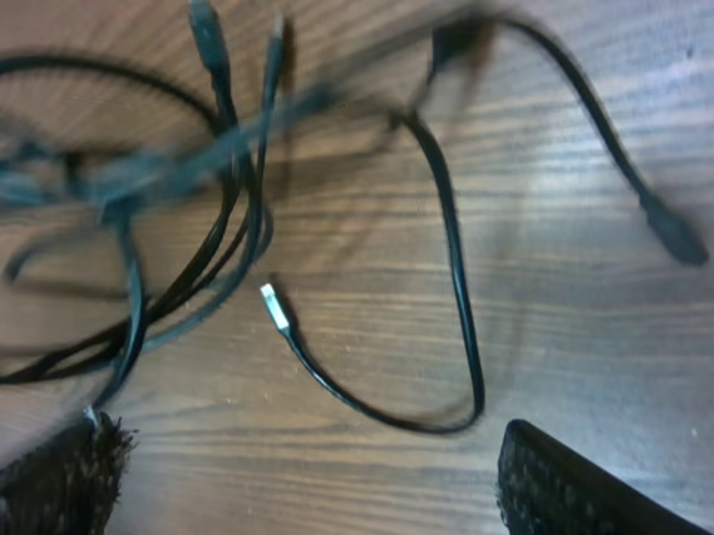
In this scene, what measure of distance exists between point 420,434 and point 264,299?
122 millimetres

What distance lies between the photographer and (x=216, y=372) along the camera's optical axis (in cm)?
33.5

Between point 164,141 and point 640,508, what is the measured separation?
0.330m

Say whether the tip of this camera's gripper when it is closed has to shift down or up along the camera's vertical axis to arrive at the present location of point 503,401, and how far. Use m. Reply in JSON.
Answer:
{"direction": "down", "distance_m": 0.030}

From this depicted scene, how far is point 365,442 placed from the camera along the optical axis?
0.281 metres

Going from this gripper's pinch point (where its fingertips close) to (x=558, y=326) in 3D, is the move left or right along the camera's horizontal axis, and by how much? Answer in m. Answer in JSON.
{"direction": "right", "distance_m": 0.096}

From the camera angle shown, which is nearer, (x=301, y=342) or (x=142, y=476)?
(x=301, y=342)

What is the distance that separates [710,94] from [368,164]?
5.47 inches

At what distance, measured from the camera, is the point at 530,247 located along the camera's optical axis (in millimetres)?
220

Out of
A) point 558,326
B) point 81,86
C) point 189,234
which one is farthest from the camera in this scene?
point 81,86

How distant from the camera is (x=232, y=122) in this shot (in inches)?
11.41

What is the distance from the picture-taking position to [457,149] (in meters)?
0.227

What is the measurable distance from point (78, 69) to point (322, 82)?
231 millimetres

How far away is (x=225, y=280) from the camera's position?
1.035 feet

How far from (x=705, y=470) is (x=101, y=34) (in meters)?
0.433

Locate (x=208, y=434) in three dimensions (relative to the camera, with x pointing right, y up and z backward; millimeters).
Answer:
(-110, -124, -350)

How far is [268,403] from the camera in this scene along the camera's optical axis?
31.5 cm

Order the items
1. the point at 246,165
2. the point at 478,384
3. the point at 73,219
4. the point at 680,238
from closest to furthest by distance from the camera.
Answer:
the point at 680,238
the point at 478,384
the point at 246,165
the point at 73,219

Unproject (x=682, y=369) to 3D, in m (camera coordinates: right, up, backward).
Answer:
(0.127, -0.040, -0.200)

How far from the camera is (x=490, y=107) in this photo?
21.8 centimetres

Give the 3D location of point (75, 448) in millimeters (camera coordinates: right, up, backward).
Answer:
(-46, -29, -75)

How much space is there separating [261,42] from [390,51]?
0.083 meters

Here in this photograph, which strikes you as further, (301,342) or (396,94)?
(301,342)

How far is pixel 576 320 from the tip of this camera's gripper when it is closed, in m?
0.159

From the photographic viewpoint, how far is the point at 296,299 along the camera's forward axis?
28.8 cm

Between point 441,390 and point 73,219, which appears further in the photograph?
point 73,219

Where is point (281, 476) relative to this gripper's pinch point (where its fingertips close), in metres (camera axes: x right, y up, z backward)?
(-0.042, -0.105, -0.225)
